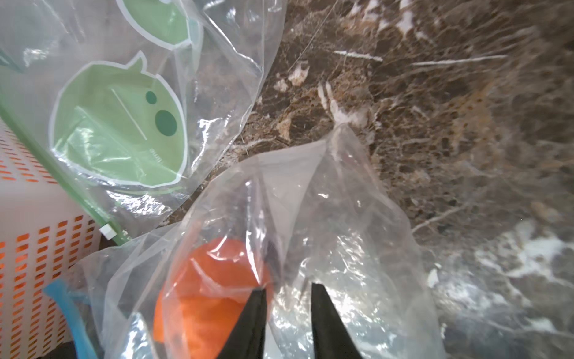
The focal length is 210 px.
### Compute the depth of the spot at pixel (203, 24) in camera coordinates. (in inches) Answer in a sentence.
The spot at pixel (203, 24) lies at roughly 5.5 in from the camera.

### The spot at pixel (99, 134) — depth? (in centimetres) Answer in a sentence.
The distance between the lens and the spot at pixel (99, 134) is 15.9 cm.

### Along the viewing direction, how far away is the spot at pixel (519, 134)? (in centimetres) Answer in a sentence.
The distance between the lens and the spot at pixel (519, 134) is 10.0 cm.

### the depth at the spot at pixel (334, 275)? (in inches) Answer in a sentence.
The camera is separated from the spot at pixel (334, 275) by 5.6 in.

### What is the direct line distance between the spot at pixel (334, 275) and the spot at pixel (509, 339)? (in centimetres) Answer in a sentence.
Measured point to point, the spot at pixel (334, 275) and the spot at pixel (509, 339) are 9.4 cm apart.

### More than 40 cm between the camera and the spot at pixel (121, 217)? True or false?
false

